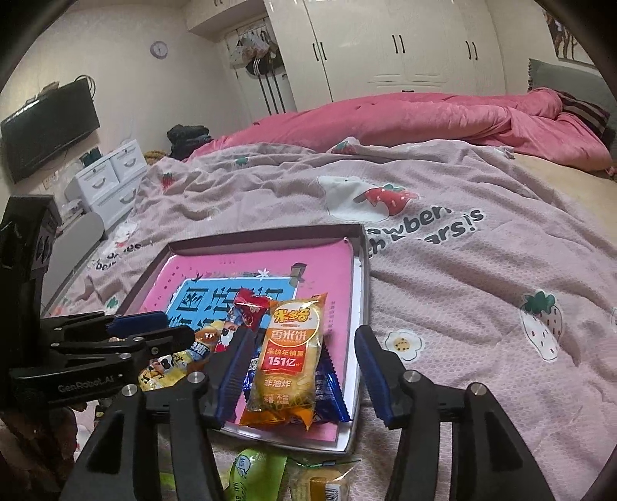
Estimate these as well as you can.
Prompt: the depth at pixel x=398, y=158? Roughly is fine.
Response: Somewhere near 16 inches.

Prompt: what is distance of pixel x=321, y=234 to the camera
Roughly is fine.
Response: Maybe 11 inches.

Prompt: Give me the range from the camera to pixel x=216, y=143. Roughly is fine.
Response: About 33 inches from the camera.

